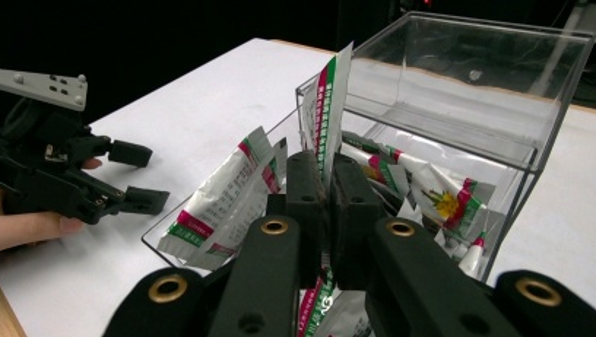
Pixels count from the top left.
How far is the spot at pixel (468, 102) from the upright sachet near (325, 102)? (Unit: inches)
11.8 in

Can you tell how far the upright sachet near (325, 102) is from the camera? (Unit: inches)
4.3 in

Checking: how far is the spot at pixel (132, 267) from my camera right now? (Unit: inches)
10.4 in

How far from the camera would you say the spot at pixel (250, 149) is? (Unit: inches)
7.0 in

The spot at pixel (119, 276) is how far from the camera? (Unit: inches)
10.2 in

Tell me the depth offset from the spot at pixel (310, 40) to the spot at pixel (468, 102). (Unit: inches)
-48.2 in

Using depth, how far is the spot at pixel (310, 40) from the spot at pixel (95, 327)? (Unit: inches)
61.2 in

